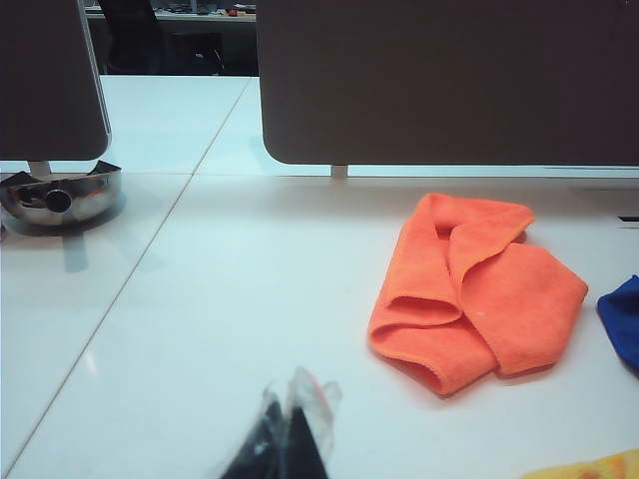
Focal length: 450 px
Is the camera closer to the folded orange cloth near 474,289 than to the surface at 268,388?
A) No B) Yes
A) No

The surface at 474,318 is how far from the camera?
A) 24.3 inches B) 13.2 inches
B) 13.2 inches

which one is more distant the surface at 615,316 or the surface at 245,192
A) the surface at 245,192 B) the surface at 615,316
A) the surface at 245,192

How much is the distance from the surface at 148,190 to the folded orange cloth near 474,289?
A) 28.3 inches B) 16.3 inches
B) 16.3 inches

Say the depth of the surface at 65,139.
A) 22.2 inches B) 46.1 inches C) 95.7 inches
A) 22.2 inches

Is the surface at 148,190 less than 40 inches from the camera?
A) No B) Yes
B) Yes

